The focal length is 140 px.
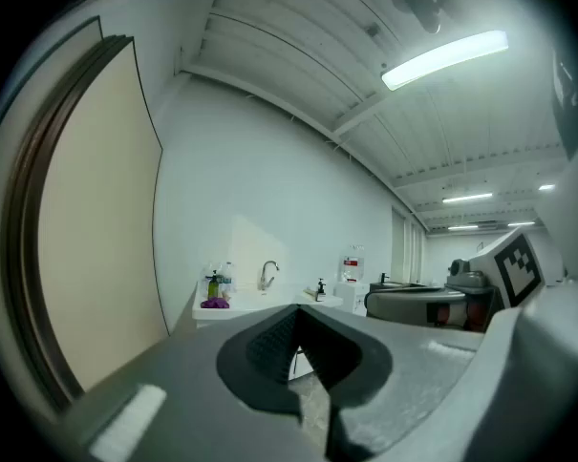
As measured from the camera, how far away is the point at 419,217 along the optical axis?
3513mm

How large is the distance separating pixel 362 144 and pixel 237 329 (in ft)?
8.33

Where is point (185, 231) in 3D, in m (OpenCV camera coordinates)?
(-0.783, 0.003, 0.973)

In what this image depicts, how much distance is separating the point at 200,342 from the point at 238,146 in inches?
59.35

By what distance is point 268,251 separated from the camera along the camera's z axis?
1295 millimetres

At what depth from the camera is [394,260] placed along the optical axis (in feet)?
8.93

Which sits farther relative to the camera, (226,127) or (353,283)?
(353,283)

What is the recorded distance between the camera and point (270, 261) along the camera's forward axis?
1187 millimetres

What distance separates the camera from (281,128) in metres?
1.48

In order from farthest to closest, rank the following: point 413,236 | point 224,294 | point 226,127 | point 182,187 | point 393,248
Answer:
point 413,236
point 393,248
point 226,127
point 182,187
point 224,294

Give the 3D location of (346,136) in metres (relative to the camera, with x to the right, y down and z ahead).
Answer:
(0.798, -1.341, 1.741)

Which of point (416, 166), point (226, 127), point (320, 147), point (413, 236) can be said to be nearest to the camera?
point (226, 127)

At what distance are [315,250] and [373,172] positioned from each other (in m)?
1.83

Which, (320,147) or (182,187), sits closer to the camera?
(182,187)

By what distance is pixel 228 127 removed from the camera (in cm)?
117.8

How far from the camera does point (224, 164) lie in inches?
45.34

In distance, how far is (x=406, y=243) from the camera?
3216 mm

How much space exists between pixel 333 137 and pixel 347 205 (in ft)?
3.11

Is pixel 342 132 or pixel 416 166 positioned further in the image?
pixel 416 166

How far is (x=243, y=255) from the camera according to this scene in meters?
1.18

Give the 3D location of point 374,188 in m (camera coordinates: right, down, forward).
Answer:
(1.613, -0.810, 2.402)

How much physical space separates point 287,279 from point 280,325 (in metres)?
1.34

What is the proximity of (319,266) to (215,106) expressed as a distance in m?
2.05
